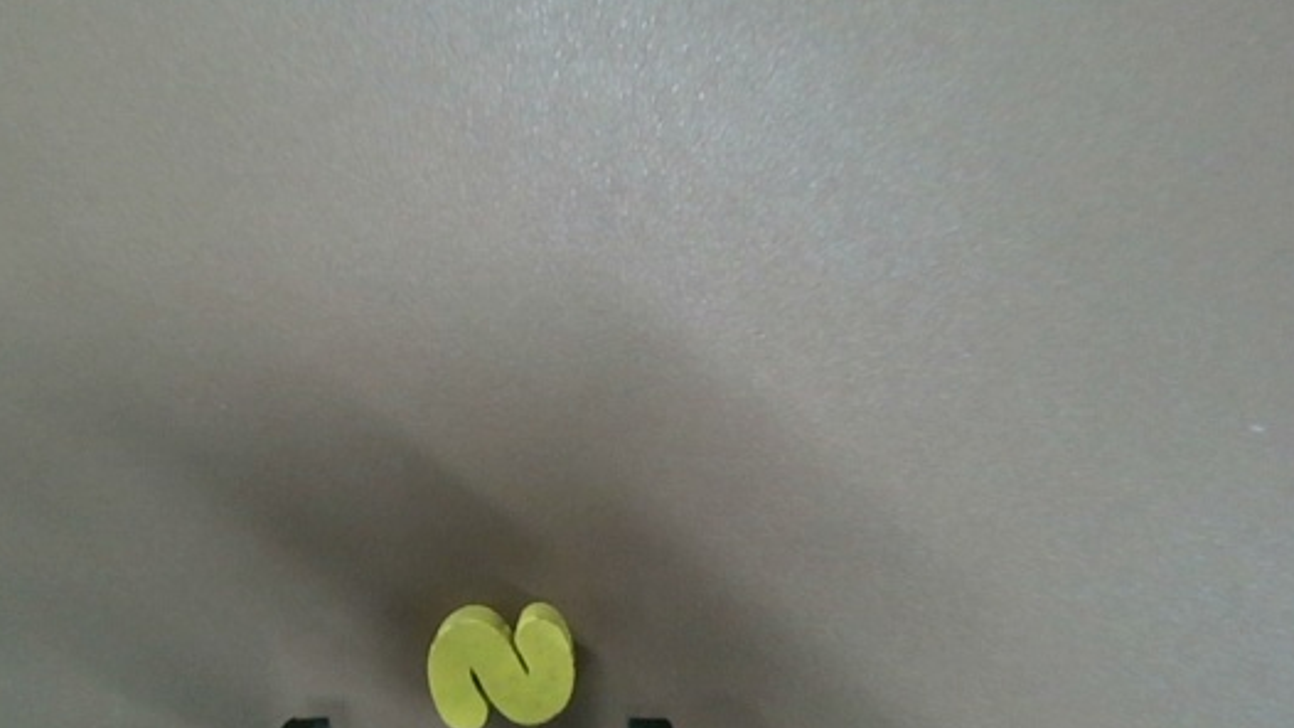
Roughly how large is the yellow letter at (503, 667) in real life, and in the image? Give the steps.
Actual size ≈ 2.4 cm
Opposite edges: (428, 670), (573, 665)
Size in the image = √((573 − 428)² + (670 − 665)²) = 145 px
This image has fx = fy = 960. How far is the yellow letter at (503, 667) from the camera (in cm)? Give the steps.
Depth = focal length × actual size / size in the image = 960 × 2.4 / 145 = 15.9 cm
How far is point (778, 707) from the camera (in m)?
0.17
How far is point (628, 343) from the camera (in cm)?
15.9
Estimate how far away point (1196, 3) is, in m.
0.15
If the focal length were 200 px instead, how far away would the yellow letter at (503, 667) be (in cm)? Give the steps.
Depth = focal length × actual size / size in the image = 200 × 2.4 / 145 = 3.3 cm
